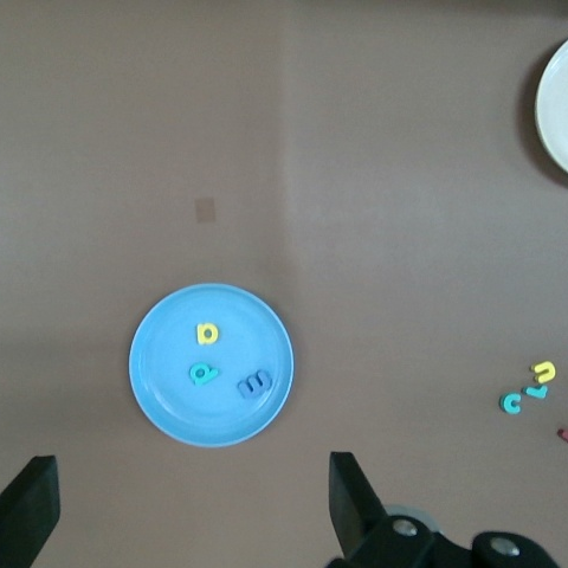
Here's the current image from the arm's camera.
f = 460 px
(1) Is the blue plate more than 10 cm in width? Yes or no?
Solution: Yes.
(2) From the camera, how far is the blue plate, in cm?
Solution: 57.2
